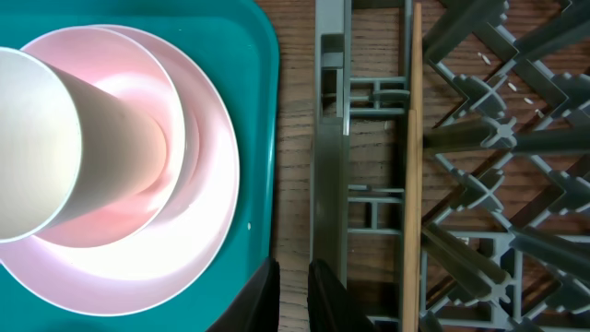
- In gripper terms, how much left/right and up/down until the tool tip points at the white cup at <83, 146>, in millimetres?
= left by 80 / up by 30
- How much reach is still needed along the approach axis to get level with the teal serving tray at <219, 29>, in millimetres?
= 148
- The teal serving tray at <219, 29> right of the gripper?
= No.
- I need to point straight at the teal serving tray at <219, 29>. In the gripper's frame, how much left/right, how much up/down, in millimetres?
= left by 50 / up by 71
